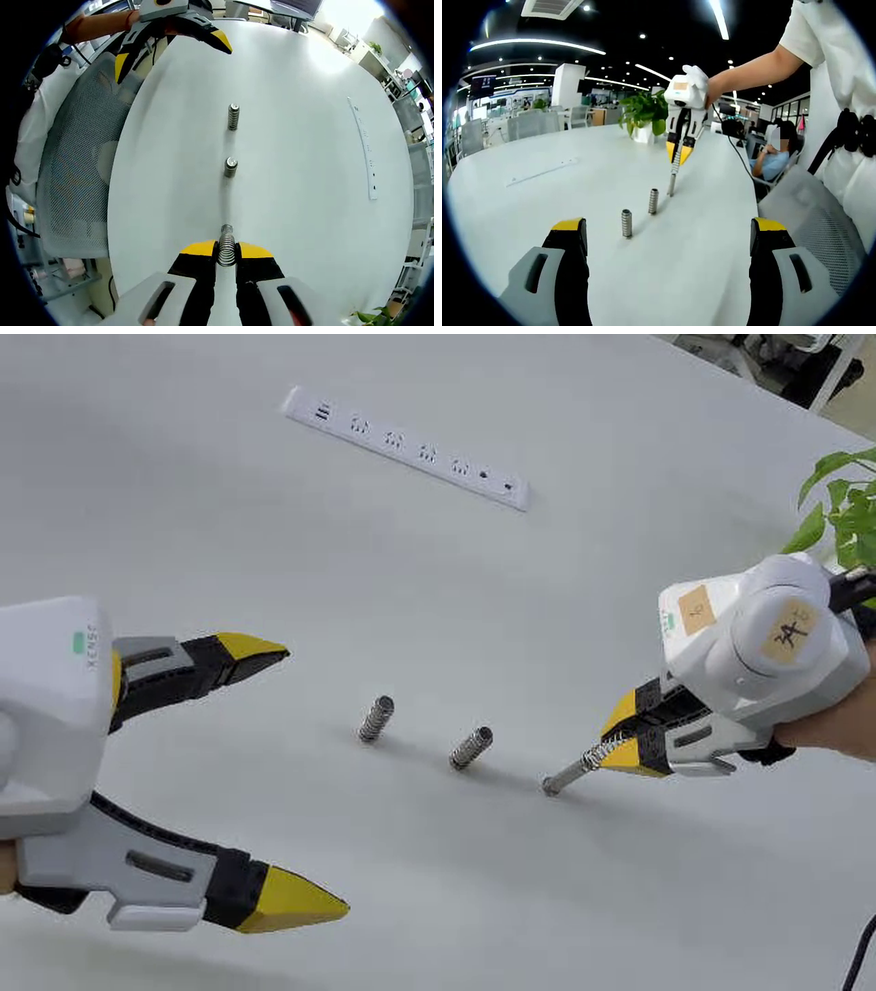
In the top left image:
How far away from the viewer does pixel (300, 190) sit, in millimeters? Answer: 213 millimeters
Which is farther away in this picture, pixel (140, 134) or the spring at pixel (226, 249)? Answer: pixel (140, 134)
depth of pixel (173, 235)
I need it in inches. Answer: 7.9 inches
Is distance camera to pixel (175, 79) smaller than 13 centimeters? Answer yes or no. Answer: no
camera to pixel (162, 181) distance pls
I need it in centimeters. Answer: 21.7 centimeters
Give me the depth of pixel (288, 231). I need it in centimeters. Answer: 20.0 centimeters
